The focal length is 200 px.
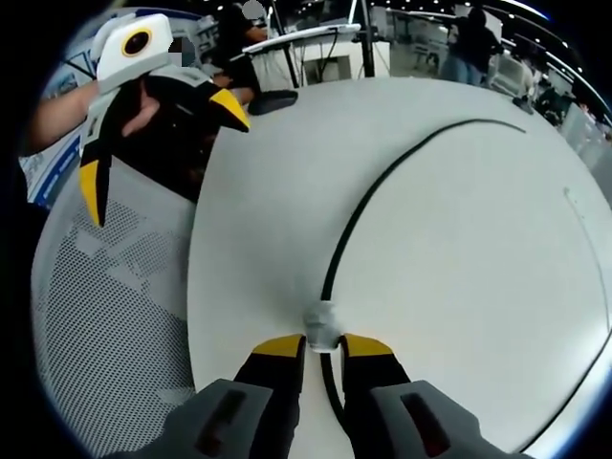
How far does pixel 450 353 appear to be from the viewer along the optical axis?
0.099m

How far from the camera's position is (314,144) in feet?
0.763

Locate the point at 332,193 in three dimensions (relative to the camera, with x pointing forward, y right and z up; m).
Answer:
(0.185, 0.016, 0.041)

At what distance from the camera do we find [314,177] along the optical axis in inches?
7.91

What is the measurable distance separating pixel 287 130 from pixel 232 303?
242mm

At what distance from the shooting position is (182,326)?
16.0 cm

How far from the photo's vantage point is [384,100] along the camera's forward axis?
11.22 inches

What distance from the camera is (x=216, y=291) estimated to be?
153mm

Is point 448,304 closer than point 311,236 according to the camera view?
Yes

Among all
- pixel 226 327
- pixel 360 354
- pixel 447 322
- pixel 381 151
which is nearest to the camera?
pixel 360 354

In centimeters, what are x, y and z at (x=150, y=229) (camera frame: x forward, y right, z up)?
(18.2, -19.6, 1.0)

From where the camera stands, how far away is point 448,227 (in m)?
0.147

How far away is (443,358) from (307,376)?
0.093 meters

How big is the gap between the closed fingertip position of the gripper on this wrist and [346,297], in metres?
0.029

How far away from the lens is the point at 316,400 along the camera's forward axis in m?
0.101

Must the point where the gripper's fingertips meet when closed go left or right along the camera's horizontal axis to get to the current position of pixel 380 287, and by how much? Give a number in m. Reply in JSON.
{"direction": "right", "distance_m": 0.042}

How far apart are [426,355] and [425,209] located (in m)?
0.120

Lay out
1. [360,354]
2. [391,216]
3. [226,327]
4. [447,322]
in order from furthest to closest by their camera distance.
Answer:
[391,216]
[226,327]
[447,322]
[360,354]

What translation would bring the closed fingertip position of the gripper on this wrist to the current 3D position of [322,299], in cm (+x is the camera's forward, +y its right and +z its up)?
(0.4, 0.1, 2.1)

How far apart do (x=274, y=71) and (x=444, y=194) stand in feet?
5.391

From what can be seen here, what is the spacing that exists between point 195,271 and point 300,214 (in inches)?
4.49

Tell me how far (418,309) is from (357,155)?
169 millimetres

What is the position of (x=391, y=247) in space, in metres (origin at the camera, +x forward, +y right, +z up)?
(0.148, 0.059, -0.007)

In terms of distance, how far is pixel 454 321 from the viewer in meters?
0.110

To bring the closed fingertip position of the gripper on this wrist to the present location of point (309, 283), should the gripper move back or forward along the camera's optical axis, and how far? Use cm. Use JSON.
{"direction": "forward", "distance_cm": 1.9}

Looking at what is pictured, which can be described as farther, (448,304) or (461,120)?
(461,120)

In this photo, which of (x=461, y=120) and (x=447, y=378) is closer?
(x=447, y=378)
